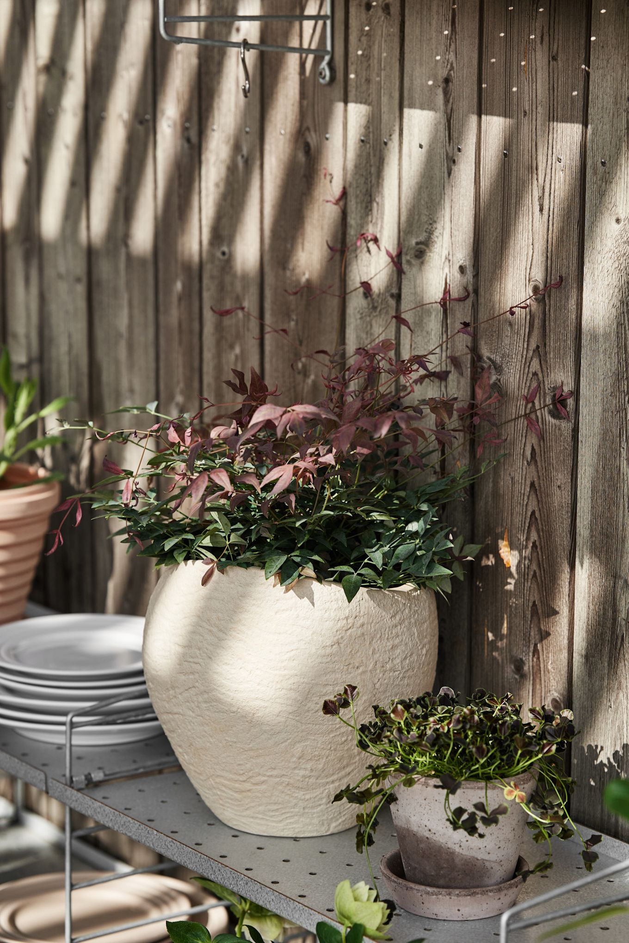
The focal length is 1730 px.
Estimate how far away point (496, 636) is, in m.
1.882
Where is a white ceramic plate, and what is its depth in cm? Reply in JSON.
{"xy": [87, 733], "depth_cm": 204.8}
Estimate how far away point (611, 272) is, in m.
1.724
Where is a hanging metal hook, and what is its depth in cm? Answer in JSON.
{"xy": [246, 71], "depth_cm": 201.1}
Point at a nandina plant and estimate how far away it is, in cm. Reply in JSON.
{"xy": [314, 466], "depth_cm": 168.3}
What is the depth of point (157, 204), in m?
2.378
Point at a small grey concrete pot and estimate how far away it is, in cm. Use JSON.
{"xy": [457, 846], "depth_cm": 161.4}
